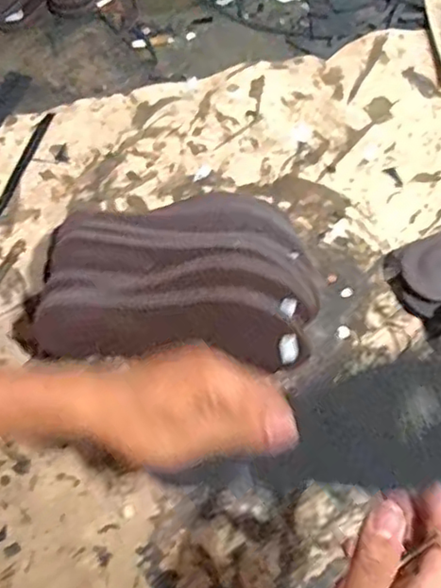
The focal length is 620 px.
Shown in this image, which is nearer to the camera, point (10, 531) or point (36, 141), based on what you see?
point (10, 531)

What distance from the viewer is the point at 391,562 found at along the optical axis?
14.23 inches

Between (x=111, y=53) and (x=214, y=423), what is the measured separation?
0.585 metres

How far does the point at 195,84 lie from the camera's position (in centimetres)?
76.1

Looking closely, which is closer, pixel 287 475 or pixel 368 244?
pixel 287 475

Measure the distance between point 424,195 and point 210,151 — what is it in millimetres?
252

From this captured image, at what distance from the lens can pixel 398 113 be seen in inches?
28.28

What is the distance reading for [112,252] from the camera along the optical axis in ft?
1.847

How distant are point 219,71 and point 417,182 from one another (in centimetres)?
28.3

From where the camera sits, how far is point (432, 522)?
39.9cm

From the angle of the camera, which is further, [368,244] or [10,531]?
[368,244]

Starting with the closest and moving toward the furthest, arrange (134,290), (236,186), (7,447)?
(134,290) < (7,447) < (236,186)

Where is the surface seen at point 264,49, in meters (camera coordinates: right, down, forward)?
(0.057, -0.315, 0.769)

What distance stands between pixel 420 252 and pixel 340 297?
94 mm

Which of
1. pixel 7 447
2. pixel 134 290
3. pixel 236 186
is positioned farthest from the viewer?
pixel 236 186

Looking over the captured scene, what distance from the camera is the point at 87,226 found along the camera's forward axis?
0.567 metres

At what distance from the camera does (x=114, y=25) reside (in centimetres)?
82.0

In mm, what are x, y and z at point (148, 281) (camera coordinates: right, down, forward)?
(-64, -12, 560)

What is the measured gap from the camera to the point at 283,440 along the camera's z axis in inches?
15.91

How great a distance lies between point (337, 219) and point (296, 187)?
6.0 cm

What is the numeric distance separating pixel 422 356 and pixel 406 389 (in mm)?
36

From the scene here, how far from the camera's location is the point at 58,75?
0.796 metres

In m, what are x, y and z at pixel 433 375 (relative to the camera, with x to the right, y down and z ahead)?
(0.208, 0.077, 0.621)
